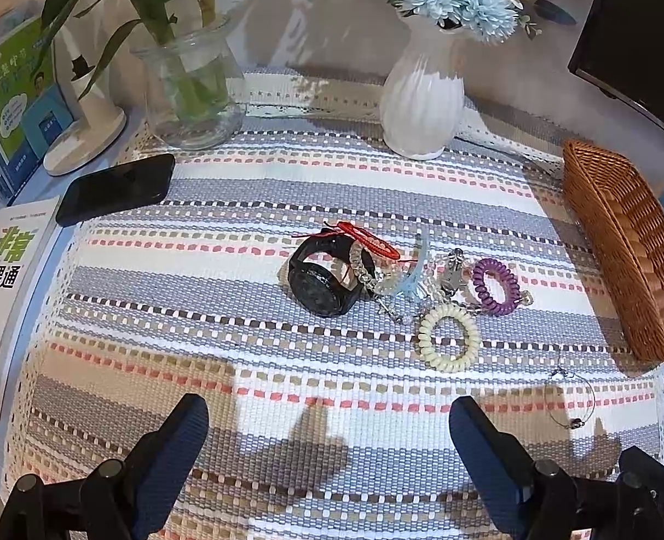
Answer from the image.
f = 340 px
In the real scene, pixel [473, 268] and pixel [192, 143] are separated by 33.7 cm, point to point.
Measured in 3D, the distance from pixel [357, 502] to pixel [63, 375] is 27.4 cm.
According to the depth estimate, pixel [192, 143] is 35.8 cm from the camera.
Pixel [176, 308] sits 26.4 cm from the camera.
